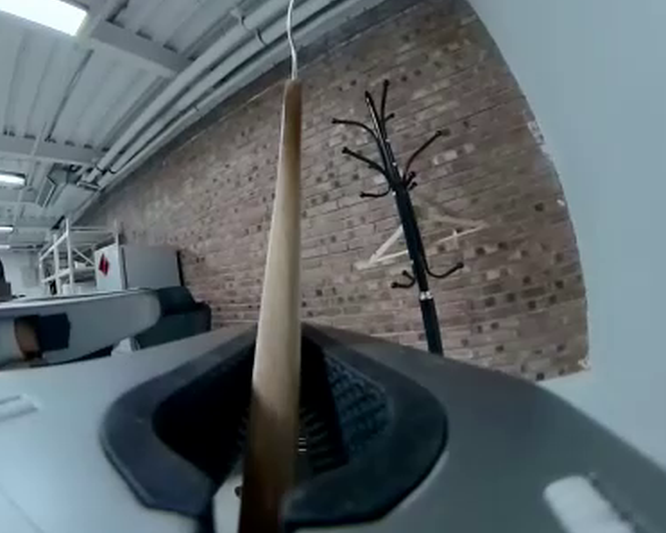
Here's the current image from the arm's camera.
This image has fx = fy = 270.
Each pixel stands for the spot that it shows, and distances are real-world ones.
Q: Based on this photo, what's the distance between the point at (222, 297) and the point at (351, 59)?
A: Approximately 1.84 m
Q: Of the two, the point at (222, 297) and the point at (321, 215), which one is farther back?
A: The point at (222, 297)
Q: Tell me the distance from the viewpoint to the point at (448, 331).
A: Approximately 1.32 m
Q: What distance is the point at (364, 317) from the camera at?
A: Approximately 1.50 m
